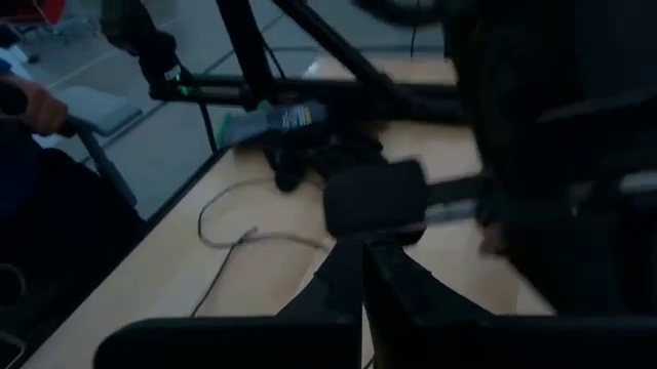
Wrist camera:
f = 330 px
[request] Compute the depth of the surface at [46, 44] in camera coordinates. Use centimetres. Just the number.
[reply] 277.1
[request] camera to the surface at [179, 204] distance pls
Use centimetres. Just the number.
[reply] 42.5
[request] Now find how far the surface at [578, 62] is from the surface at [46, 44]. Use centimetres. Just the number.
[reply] 381.3
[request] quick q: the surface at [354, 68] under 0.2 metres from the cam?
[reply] No.
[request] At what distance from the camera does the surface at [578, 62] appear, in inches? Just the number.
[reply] 3.8
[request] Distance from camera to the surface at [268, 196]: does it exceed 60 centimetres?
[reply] No.
